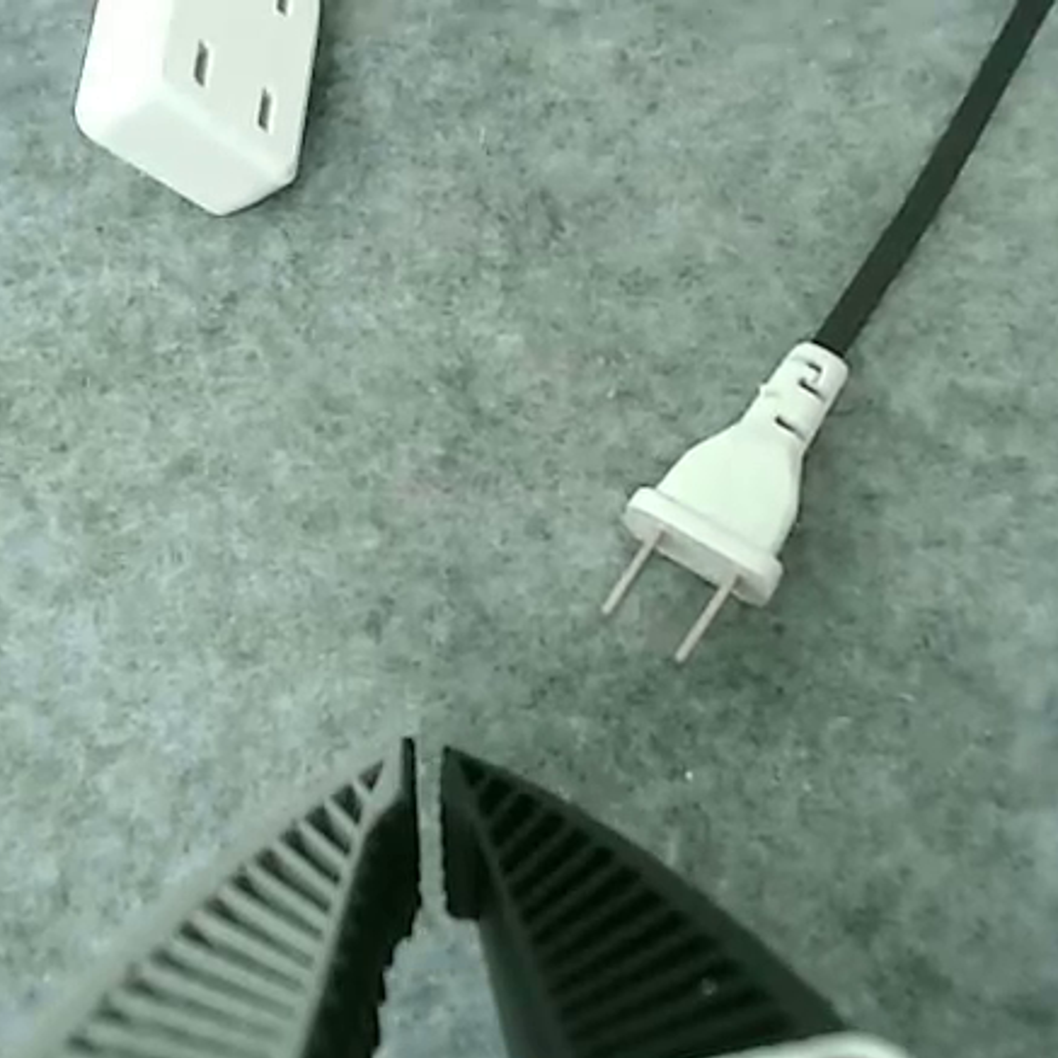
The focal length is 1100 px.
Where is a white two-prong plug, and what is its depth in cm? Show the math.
Pixel: (722, 509)
Endpoints: (665, 475), (794, 518)
Size in the image = √((794 - 665)² + (518 - 475)²) = 136 px
Real size ≈ 1.8 cm
Depth = focal length × real size / size in the image = 1100 × 1.8 / 136 = 14.6 cm
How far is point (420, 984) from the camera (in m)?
0.15
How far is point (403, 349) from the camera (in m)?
0.17
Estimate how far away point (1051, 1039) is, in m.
0.14
